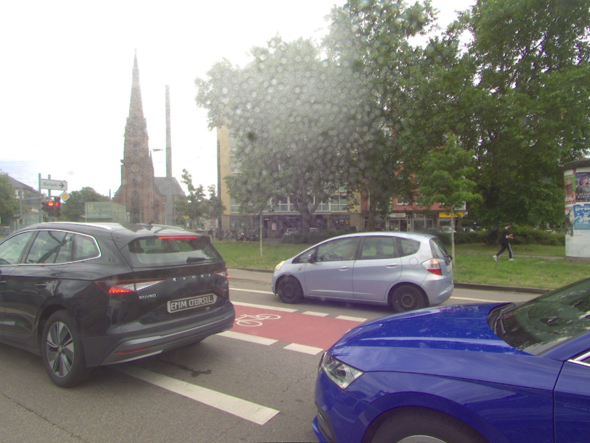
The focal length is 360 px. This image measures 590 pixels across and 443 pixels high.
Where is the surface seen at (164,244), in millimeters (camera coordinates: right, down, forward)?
(-1444, 242, 3998)

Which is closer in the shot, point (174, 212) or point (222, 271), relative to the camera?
point (222, 271)

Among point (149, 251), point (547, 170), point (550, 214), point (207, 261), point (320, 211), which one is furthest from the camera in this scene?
point (320, 211)

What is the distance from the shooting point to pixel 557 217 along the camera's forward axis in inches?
850

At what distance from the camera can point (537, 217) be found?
873 inches

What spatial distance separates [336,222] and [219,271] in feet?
156

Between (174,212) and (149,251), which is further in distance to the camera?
(174,212)

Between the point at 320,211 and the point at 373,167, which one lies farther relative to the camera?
the point at 320,211

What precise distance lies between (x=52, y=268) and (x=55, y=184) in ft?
62.2

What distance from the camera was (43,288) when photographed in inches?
145

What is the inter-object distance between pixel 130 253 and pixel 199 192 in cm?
2612

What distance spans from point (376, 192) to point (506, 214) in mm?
9753

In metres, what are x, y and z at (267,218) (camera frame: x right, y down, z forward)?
(-3.89, -0.41, 51.11)

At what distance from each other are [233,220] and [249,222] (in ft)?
7.37

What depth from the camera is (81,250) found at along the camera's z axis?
3.82m

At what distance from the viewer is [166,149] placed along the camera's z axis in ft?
75.9

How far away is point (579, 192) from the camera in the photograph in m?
15.1

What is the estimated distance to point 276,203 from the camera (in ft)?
141

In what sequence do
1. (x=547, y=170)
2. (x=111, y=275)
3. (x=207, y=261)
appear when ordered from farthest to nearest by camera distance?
(x=547, y=170) > (x=207, y=261) > (x=111, y=275)

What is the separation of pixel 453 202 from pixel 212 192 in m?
28.0

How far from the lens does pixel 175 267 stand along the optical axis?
143 inches

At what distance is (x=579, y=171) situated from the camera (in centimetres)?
1510

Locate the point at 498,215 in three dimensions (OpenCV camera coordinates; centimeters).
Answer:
(1508, -42, 2696)
